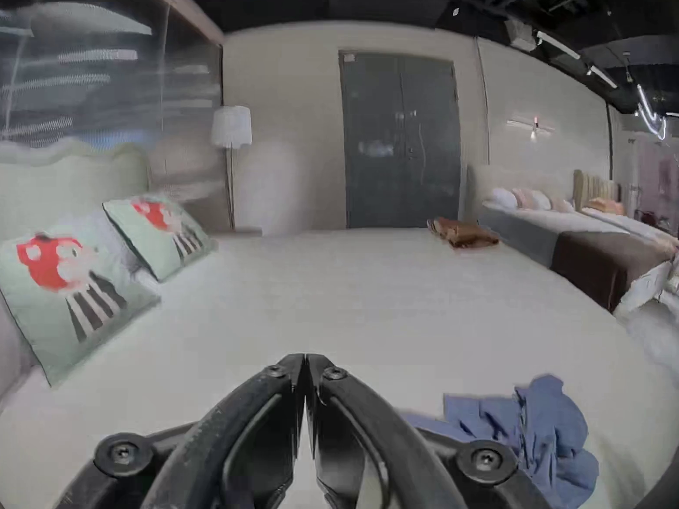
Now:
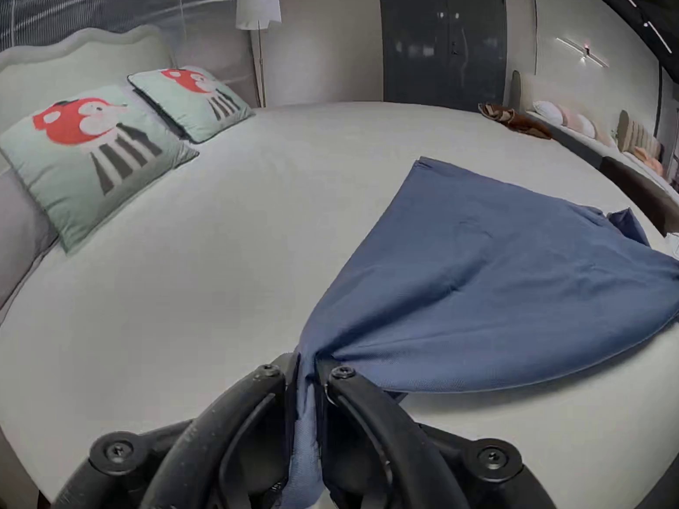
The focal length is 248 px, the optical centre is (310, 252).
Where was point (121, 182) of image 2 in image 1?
[93, 332]
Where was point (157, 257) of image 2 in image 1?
[126, 421]
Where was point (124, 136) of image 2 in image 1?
[95, 286]
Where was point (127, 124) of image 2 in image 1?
[98, 273]
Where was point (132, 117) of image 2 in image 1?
[102, 264]
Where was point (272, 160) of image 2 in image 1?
[218, 326]
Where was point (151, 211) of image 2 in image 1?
[119, 368]
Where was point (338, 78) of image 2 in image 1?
[304, 190]
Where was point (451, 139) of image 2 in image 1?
[387, 286]
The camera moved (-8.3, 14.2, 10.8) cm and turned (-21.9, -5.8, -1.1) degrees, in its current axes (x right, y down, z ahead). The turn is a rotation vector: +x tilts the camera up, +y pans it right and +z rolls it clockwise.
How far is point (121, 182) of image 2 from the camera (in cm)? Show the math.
Match in image 1: (93, 332)
Lens distortion: too large to triangulate
Depth by eye ≈ 39.0 cm
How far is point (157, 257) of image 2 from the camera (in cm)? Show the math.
Match in image 1: (126, 421)
Lens distortion: too large to triangulate
Depth by eye ≈ 27.7 cm
